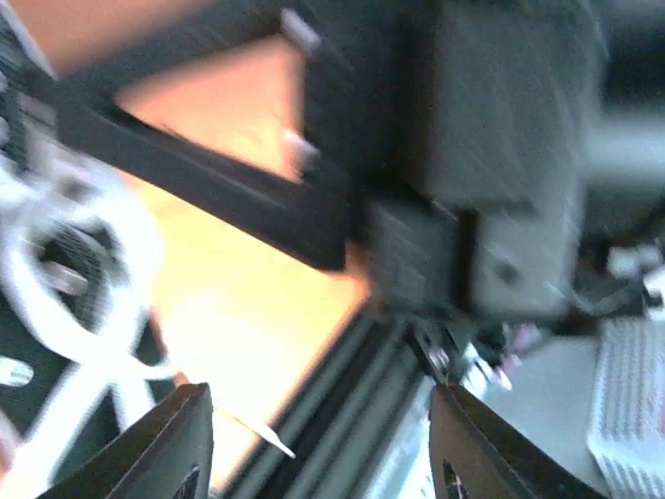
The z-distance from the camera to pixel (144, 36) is 94 mm.
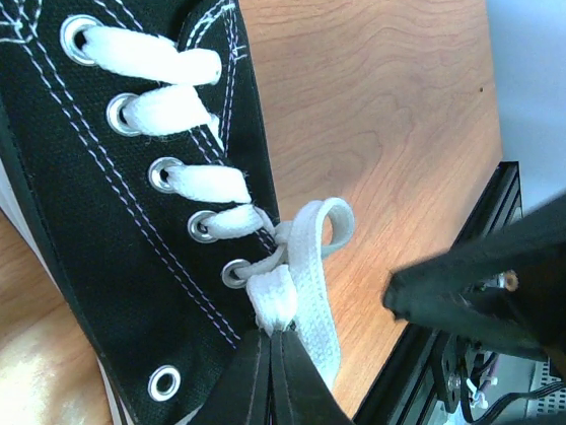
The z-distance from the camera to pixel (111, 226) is 91 mm.
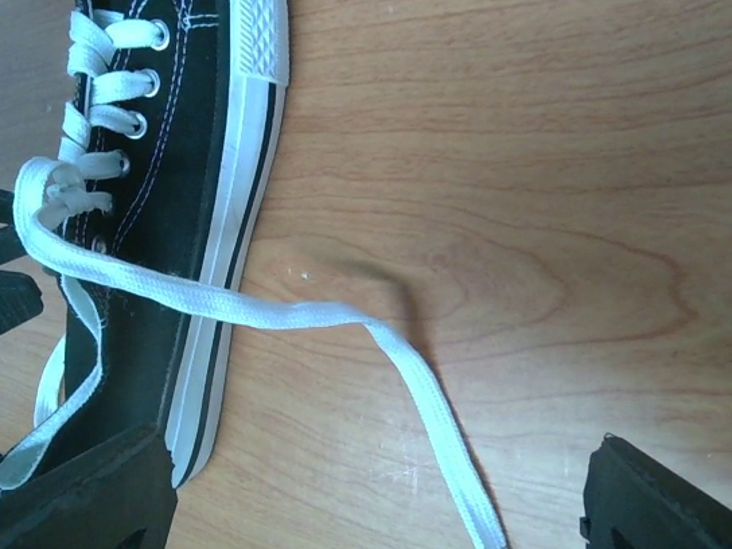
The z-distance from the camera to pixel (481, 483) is 153 mm.
